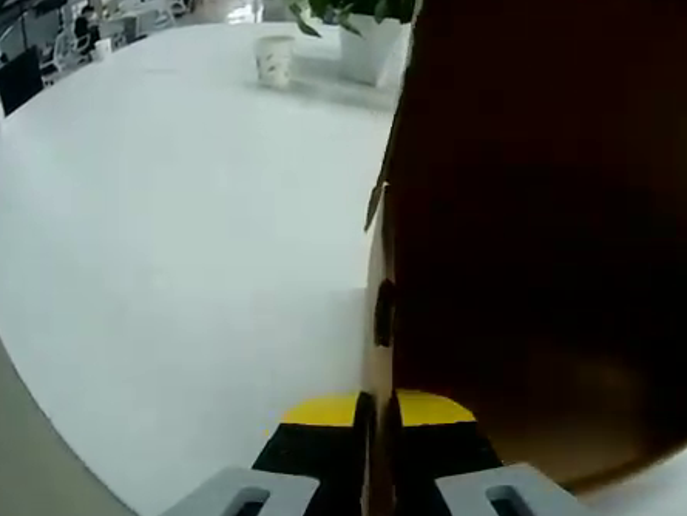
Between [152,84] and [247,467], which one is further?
[152,84]

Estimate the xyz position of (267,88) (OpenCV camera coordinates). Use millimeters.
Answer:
(-130, -278, 482)

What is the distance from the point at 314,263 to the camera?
0.806 ft

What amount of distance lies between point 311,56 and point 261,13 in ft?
16.768

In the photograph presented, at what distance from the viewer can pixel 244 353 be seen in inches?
7.67

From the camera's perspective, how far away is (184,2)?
3865 millimetres

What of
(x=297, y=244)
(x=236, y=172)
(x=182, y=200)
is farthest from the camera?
(x=236, y=172)

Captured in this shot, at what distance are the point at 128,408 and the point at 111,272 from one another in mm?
122

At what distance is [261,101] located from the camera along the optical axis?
17.56 inches

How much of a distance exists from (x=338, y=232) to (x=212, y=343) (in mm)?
133

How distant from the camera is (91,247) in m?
0.243

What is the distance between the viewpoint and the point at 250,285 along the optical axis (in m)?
0.229

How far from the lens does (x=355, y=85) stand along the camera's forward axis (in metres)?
0.503

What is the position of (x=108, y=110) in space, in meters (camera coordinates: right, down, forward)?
(-0.456, -0.274, 0.458)

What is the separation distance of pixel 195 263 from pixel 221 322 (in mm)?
60

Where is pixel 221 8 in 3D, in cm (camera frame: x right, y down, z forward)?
(-218.2, -418.5, 407.6)

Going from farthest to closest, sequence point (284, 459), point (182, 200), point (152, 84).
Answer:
point (152, 84) → point (182, 200) → point (284, 459)

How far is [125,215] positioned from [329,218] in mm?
206

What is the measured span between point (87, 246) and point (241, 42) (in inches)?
30.81

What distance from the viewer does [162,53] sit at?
0.745 m

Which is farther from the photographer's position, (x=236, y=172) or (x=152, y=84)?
(x=152, y=84)

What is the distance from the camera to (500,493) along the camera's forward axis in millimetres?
51

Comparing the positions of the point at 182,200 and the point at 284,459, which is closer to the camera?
the point at 284,459
